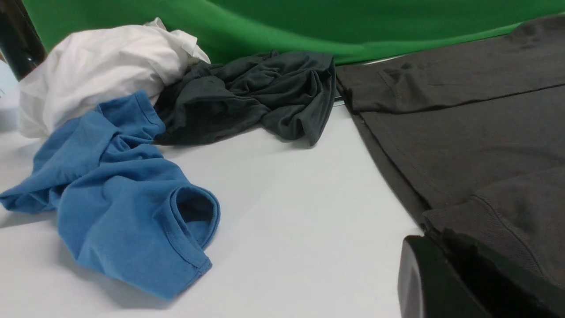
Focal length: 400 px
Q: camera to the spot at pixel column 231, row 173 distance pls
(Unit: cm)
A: ~44.8 cm
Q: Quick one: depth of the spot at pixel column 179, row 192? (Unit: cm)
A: ~36.4 cm
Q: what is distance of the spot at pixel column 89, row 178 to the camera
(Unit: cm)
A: ~37.6 cm
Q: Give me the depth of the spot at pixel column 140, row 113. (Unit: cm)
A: ~49.0 cm
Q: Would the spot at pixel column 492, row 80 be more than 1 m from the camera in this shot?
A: nope
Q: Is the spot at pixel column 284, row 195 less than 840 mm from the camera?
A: yep
